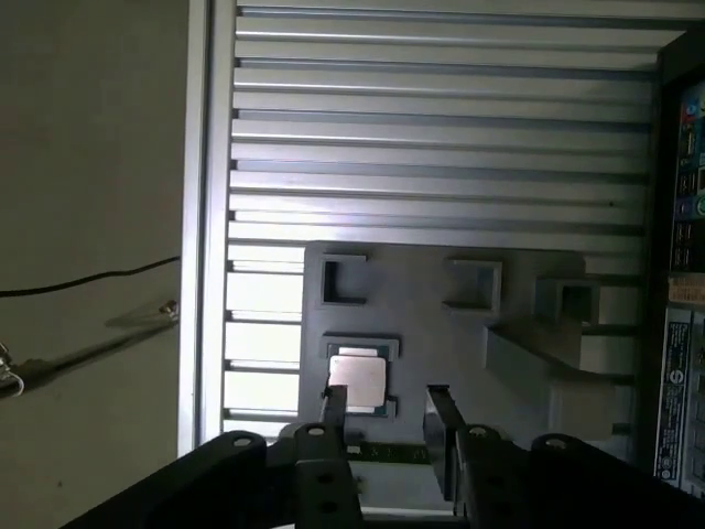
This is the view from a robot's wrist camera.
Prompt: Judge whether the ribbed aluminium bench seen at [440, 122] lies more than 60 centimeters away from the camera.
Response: no

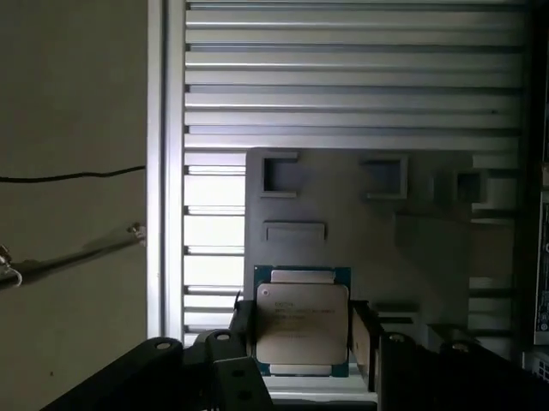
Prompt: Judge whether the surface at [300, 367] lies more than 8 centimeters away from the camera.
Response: yes

